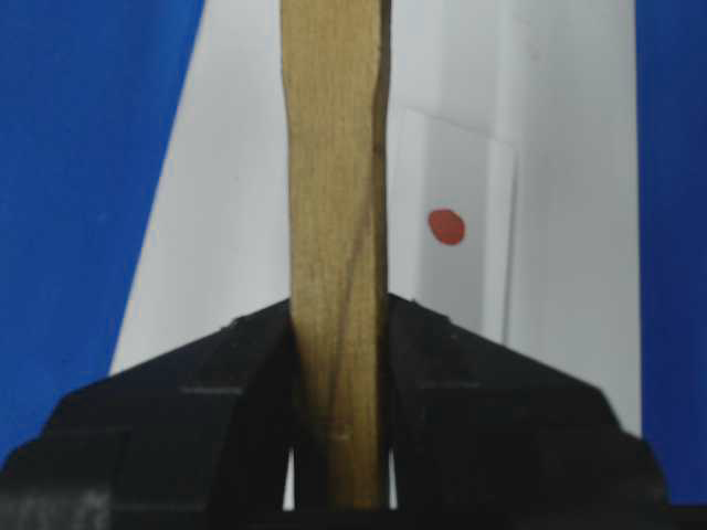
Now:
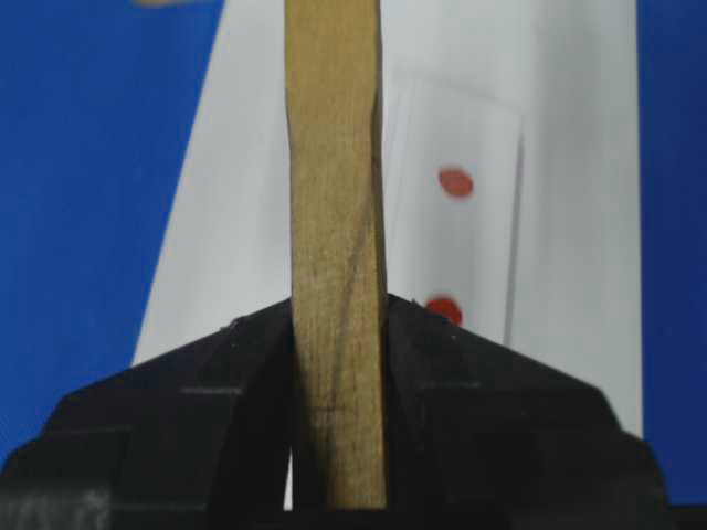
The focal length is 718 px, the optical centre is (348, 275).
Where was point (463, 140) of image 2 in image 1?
[456, 178]
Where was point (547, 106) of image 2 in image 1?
[543, 137]
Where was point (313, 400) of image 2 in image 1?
moved
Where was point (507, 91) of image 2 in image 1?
[502, 121]
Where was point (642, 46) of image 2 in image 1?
[642, 72]
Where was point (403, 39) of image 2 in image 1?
[394, 64]
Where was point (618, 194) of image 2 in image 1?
[615, 231]
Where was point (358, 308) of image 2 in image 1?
moved
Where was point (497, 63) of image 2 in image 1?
[492, 91]
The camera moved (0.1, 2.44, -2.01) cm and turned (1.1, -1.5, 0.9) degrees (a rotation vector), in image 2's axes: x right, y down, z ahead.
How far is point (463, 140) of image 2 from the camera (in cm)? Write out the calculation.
In image 1: (456, 178)
Lens distortion: small
With the camera's turn undone = (456, 178) rotated by (-1.1, 1.5, -0.9) degrees = (474, 190)
Shift in y = 190 - 140 = 50 px
Pixels from centre = 190 - 275 = -85 px
Depth = (focal length * move down - pixels from centre * move ahead) / shift = (718 * 2.44 - (-85) * (-2.01)) / 50 = (1751.92 - 170.85) / 50 = 1581.07 / 50 = 31.6 cm
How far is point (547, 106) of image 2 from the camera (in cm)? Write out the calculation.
In image 1: (543, 137)
Lens distortion: small
With the camera's turn undone = (543, 137) rotated by (-1.1, 1.5, -0.9) degrees = (560, 147)
Shift in y = 147 - 106 = 41 px
Pixels from centre = 147 - 275 = -128 px
Depth = (focal length * move down - pixels from centre * move ahead) / shift = (718 * 2.44 - (-128) * (-2.01)) / 41 = (1751.92 - 257.28) / 41 = 1494.64 / 41 = 36.5 cm
